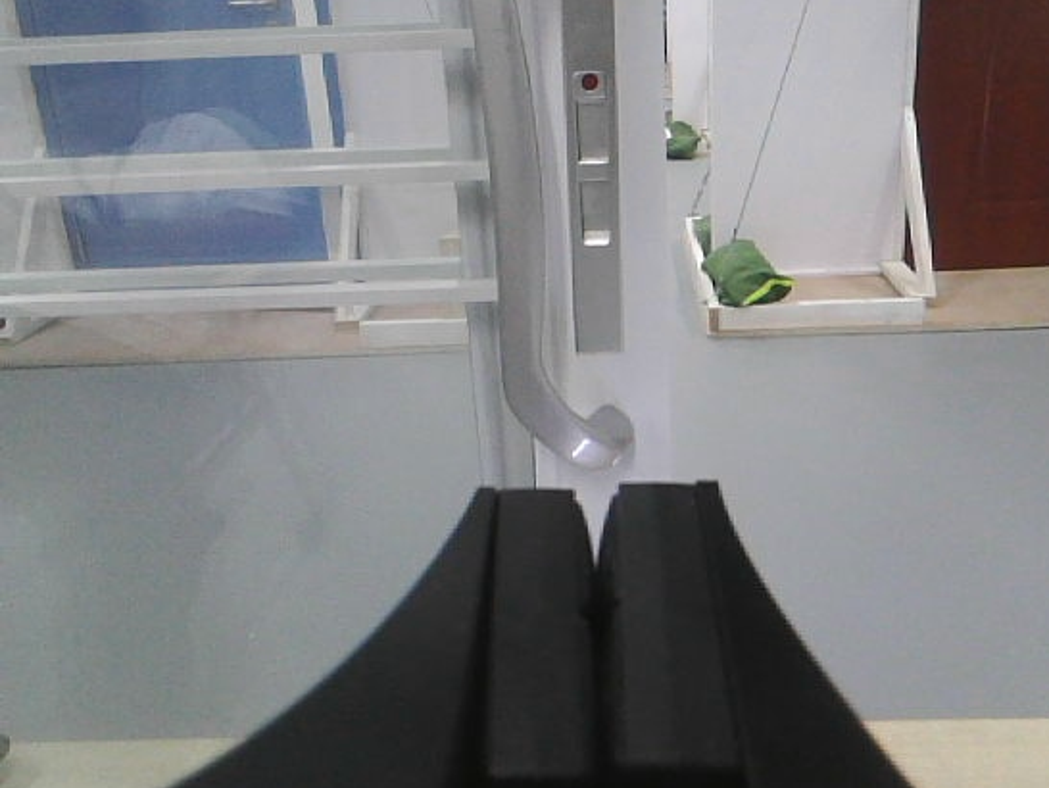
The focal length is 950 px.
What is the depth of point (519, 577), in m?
0.10
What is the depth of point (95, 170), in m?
0.51
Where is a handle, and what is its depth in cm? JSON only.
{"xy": [513, 181], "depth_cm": 43.9}
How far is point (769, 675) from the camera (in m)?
0.08
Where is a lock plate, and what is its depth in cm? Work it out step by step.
Position in the image: (596, 139)
Opposite edges: (569, 143), (615, 142)
Size in the image = sqrt((615 - 569)^2 + (143 - 142)^2) = 46 px
Real size: about 2.4 cm
Depth = focal length * real size / size in the image = 950 * 2.4 / 46 = 49.6 cm
